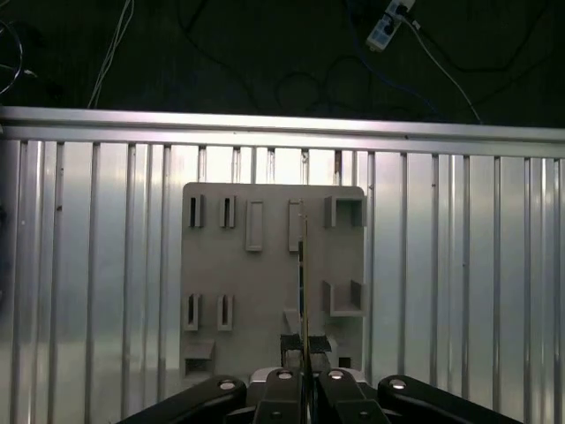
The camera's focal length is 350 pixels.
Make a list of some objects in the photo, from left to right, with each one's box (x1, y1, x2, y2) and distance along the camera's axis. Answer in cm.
white cable: [87, 0, 135, 109], 123.2 cm
black cable: [176, 0, 260, 111], 124.3 cm
gray plastic fixture board: [179, 183, 365, 386], 39.5 cm
black cable: [275, 72, 323, 110], 125.8 cm
black cable: [305, 100, 424, 121], 127.8 cm
black cable: [322, 55, 373, 111], 127.1 cm
white power strip: [365, 0, 415, 52], 127.2 cm
black cable: [419, 0, 550, 73], 132.7 cm

